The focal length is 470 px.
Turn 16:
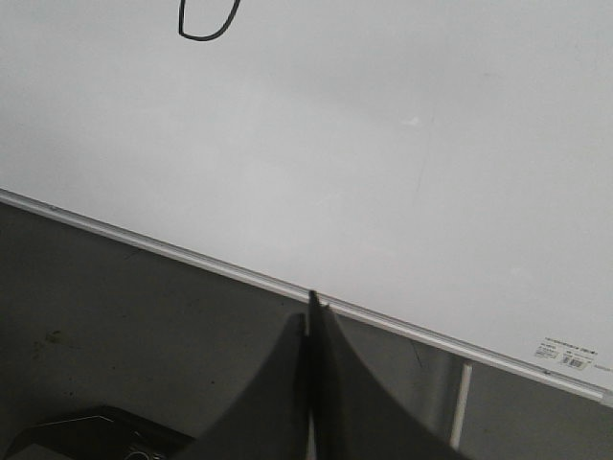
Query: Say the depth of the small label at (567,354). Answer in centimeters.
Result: 44.3 cm
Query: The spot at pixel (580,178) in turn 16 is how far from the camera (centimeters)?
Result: 35.0 cm
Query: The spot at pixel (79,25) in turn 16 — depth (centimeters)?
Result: 39.3 cm
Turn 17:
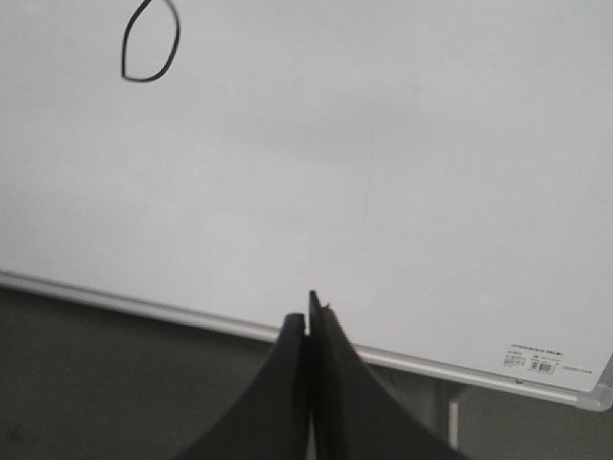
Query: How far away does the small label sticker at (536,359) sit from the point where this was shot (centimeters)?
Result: 44.8 cm
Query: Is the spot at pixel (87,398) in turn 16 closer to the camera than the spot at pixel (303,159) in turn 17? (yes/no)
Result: No
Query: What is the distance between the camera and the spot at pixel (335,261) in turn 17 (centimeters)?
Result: 43.4 cm
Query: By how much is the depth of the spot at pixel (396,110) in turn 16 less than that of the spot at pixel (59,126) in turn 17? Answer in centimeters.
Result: 5.7 cm
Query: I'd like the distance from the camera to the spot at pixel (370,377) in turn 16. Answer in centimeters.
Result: 8.3 cm
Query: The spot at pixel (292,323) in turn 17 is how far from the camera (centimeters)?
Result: 10.6 cm
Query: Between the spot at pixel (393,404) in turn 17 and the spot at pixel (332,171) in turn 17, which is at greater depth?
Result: The spot at pixel (332,171) in turn 17
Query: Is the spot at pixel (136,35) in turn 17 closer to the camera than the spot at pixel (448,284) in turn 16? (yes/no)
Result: Yes
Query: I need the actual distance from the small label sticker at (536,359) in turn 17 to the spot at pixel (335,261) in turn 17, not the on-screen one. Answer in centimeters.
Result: 21.2 cm
